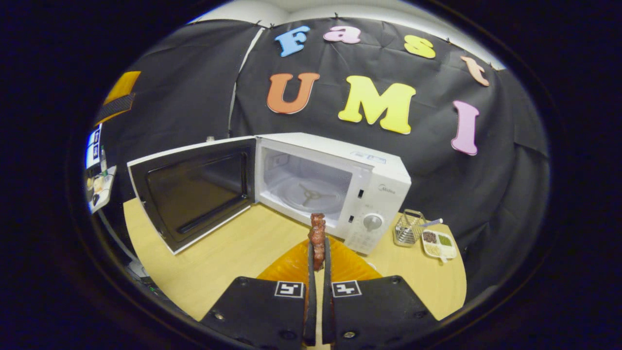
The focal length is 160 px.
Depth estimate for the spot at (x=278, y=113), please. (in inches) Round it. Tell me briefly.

Looking through the camera, the spot at (x=278, y=113) is about 30 inches away.

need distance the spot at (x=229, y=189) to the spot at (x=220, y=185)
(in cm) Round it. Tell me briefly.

The straight-line distance between the spot at (x=229, y=189) and the spot at (x=220, y=185) is 3 centimeters.

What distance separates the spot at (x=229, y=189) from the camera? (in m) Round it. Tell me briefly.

The spot at (x=229, y=189) appears at a camera distance of 0.39 meters.

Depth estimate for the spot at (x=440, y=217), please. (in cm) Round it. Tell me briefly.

In camera coordinates, the spot at (x=440, y=217) has a depth of 58 centimeters.

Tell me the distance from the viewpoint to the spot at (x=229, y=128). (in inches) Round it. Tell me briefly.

Looking through the camera, the spot at (x=229, y=128) is about 34 inches away.

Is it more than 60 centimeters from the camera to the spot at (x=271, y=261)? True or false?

False

